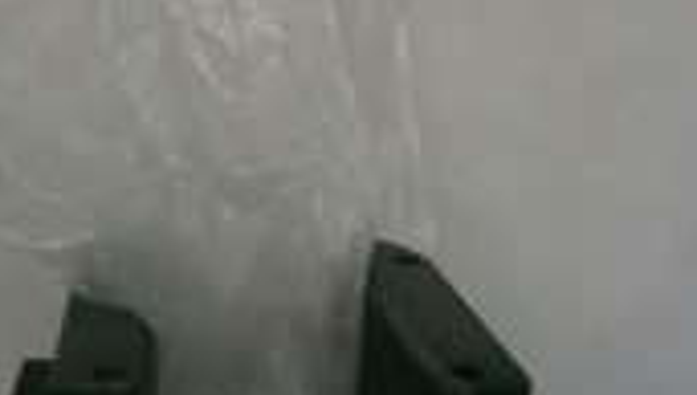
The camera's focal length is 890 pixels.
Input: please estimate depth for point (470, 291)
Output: About 4.7 inches from the camera.
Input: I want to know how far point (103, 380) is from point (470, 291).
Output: approx 2.3 inches
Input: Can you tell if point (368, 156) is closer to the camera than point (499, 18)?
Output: Yes
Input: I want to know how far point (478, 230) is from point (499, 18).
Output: approx 1.3 inches
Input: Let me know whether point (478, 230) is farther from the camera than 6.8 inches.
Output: No
